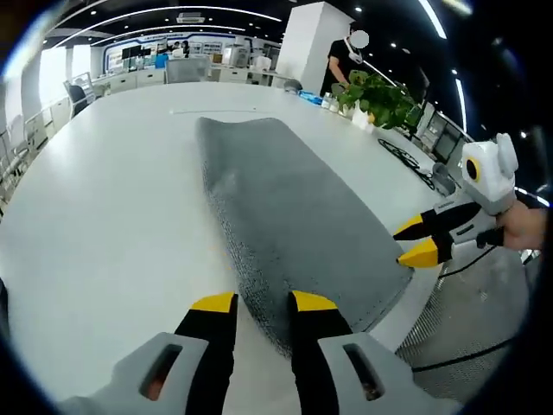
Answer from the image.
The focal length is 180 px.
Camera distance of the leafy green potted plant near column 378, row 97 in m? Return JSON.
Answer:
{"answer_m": 0.557}
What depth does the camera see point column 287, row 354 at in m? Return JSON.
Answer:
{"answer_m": 0.101}
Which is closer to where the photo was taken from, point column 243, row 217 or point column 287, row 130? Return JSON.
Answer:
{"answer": "point column 243, row 217"}
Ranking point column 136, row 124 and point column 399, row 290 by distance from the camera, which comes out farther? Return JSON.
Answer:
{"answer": "point column 136, row 124"}
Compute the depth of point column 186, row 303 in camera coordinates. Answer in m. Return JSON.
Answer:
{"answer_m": 0.113}
